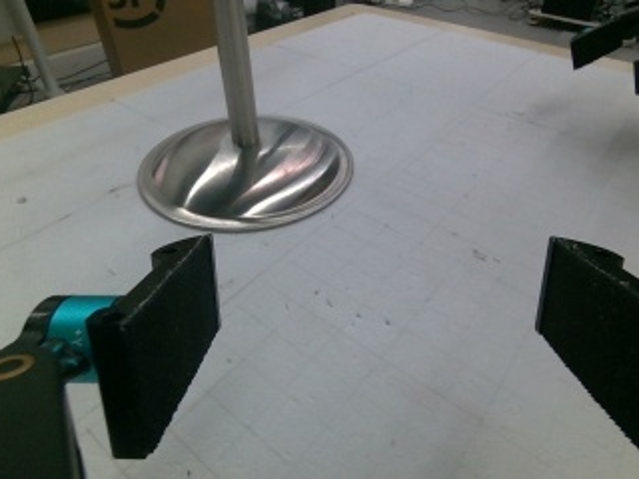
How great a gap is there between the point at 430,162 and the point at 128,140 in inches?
9.06

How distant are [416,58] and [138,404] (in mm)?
492

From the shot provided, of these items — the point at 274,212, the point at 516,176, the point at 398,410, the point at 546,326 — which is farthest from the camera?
the point at 516,176

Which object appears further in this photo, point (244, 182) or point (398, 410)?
point (244, 182)

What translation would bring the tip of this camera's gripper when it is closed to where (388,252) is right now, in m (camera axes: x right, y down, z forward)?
(0.025, 0.000, 0.133)

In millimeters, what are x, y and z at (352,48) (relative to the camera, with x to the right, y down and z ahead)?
(39, -224, 506)

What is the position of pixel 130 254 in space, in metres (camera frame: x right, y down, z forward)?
(-0.104, 0.008, 0.244)

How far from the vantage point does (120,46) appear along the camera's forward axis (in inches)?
63.69

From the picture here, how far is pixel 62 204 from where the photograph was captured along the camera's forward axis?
0.277 meters

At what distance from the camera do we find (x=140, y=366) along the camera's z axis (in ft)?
0.234

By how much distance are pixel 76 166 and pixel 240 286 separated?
0.564 ft

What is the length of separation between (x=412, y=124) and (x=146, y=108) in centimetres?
22.9

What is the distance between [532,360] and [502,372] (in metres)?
0.017

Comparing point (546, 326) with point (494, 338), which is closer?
point (546, 326)

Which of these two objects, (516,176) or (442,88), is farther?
(442,88)

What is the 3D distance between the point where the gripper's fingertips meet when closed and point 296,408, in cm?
9.1

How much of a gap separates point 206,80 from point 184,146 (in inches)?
5.68

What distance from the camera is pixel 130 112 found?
0.374m

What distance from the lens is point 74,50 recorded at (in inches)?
87.31

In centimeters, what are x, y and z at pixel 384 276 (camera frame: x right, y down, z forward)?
(3.5, 2.0, 23.2)

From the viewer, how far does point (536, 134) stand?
35.4cm

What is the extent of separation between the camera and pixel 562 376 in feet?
0.613

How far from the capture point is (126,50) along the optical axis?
5.362 ft

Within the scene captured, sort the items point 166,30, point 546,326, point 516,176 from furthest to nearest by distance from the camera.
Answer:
point 166,30
point 516,176
point 546,326

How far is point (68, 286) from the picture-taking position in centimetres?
22.6

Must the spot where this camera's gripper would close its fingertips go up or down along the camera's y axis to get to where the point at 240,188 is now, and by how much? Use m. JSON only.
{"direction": "up", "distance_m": 0.040}

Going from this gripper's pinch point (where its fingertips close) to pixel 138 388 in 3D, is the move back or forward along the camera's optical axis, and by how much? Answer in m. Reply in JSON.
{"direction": "back", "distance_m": 0.042}
